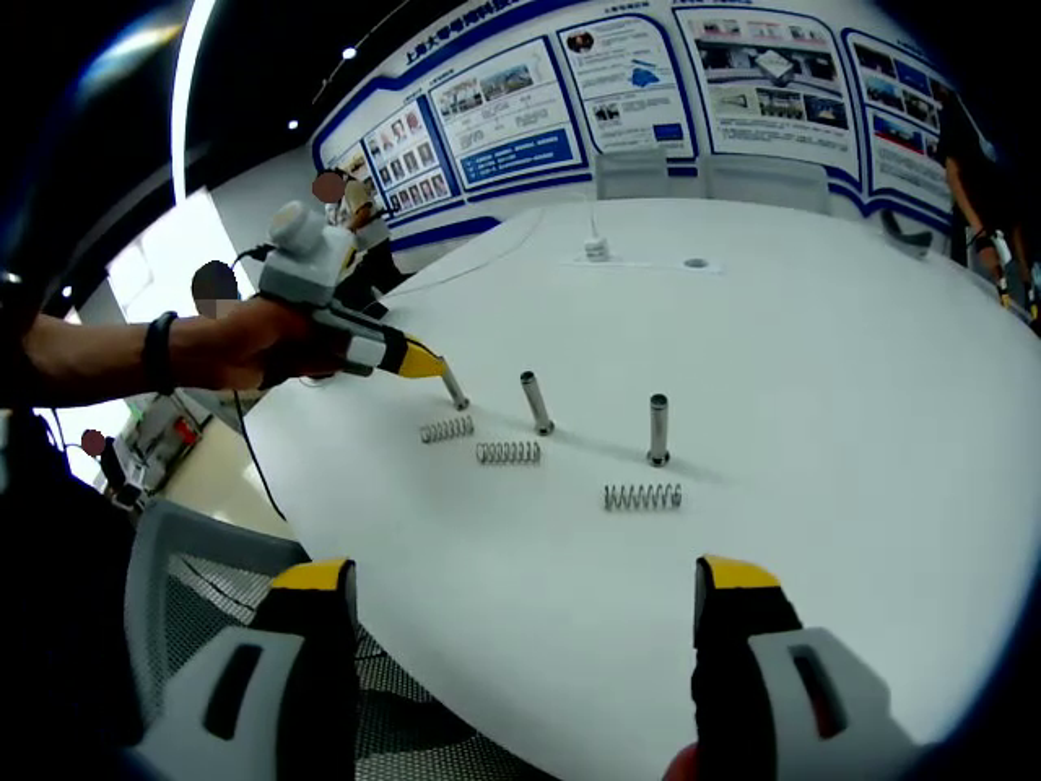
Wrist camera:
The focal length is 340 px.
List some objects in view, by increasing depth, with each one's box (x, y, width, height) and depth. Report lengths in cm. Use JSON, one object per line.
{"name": "metal spring", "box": [603, 483, 79, 28], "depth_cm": 21.7}
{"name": "metal pin", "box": [647, 394, 23, 73], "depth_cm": 22.6}
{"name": "metal spring", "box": [475, 441, 67, 24], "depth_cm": 27.4}
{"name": "metal pin", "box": [520, 371, 35, 65], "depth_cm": 28.1}
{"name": "metal spring", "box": [420, 415, 53, 29], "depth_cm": 31.8}
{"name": "white plug", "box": [584, 238, 26, 24], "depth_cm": 52.1}
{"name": "gray mesh chair", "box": [595, 148, 75, 52], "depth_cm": 159.9}
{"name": "wall poster", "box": [364, 101, 90, 115], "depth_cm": 257.9}
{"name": "wall poster", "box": [329, 142, 56, 68], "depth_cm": 284.3}

